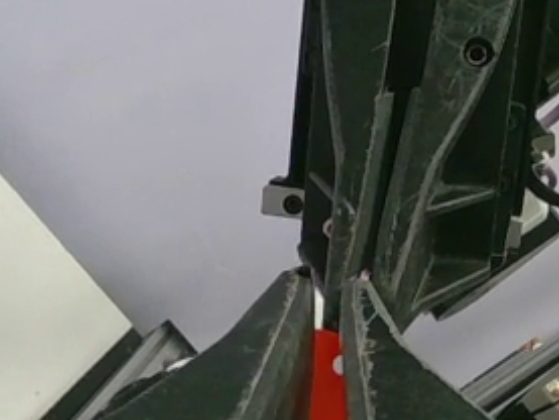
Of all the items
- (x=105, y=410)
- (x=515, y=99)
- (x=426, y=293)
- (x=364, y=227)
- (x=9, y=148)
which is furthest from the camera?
(x=9, y=148)

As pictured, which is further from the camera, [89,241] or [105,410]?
[89,241]

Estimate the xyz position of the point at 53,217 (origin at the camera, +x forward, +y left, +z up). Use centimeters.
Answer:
(95.0, 26.1, -0.8)

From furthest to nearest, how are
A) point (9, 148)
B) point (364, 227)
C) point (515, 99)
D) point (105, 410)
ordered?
point (9, 148) → point (105, 410) → point (515, 99) → point (364, 227)

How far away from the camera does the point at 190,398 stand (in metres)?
0.089

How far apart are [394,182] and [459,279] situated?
0.043m

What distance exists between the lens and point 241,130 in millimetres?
888

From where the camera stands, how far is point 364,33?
8.04 inches

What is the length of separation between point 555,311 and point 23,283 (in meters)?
0.559

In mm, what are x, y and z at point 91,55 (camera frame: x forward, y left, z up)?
(903, 207, 172)

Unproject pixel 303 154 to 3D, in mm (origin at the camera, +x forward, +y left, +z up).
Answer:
(255, -8, 18)

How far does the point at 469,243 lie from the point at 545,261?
66.2 centimetres

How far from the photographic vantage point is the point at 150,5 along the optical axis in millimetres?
878

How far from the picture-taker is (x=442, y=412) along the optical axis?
82mm

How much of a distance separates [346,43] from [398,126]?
0.026m

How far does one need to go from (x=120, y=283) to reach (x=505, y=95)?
2.579 feet

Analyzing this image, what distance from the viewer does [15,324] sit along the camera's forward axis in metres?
0.765

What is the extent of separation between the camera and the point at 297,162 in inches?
10.09

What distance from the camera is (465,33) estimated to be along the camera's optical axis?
0.652 feet

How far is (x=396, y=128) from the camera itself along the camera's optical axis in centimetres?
19.6

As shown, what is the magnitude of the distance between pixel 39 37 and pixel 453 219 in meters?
0.781

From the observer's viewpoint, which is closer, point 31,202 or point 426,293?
point 426,293

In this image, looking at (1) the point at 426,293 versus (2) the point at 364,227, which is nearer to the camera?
(2) the point at 364,227
